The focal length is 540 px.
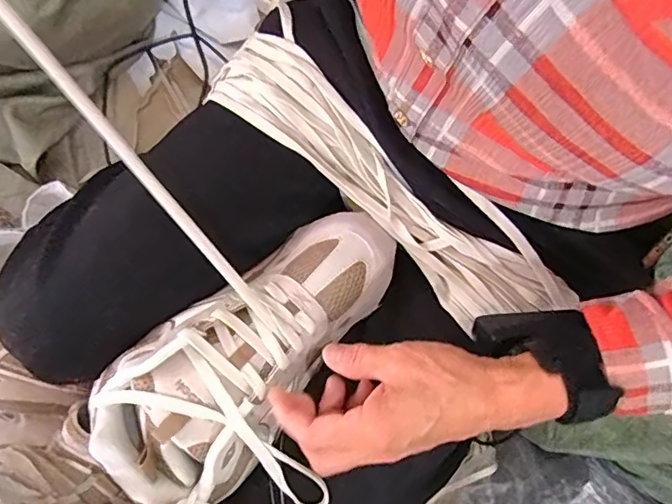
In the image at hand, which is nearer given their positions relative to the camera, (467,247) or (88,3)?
(467,247)

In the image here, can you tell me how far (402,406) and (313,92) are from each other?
0.229 meters

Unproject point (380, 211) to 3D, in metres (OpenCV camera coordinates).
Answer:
(0.033, -0.030, 0.402)

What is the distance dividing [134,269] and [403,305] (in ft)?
0.642

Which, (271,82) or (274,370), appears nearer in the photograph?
(274,370)

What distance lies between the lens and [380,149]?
1.285ft

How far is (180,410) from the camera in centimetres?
34.1

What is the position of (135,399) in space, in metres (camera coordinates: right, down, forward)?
(-0.128, 0.094, 0.348)

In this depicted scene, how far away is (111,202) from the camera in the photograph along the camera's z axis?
0.378 meters

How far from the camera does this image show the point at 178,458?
370 mm

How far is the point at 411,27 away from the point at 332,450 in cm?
22.5

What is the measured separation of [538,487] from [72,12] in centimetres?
77.1

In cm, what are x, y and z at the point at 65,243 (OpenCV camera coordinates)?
(-18.0, -0.5, 36.6)

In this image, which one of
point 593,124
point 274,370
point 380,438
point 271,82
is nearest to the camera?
point 593,124

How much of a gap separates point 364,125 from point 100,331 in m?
0.231

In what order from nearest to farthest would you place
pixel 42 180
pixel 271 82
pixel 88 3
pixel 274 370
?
1. pixel 274 370
2. pixel 271 82
3. pixel 88 3
4. pixel 42 180

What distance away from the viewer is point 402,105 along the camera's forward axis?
1.082 feet

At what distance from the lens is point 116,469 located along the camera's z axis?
0.345 m

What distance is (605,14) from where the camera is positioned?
0.177m

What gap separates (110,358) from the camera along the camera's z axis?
37.1 centimetres

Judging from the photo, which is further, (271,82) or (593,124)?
(271,82)

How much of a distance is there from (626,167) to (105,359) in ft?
1.083

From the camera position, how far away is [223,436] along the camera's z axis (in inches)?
13.10
